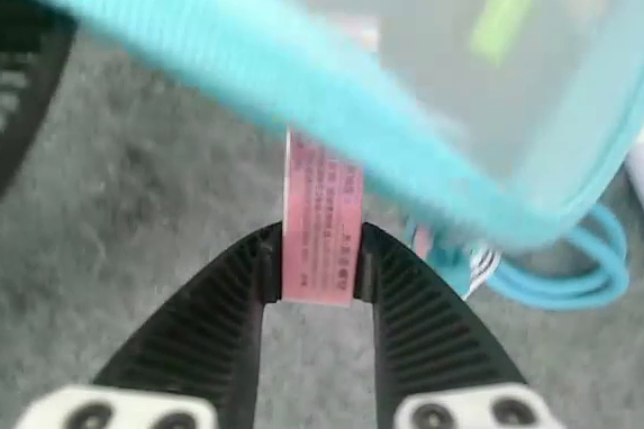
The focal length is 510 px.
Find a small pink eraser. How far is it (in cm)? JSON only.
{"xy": [323, 186], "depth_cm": 11.8}
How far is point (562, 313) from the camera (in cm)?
20.3
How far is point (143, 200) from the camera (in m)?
0.186
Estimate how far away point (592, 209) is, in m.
0.186
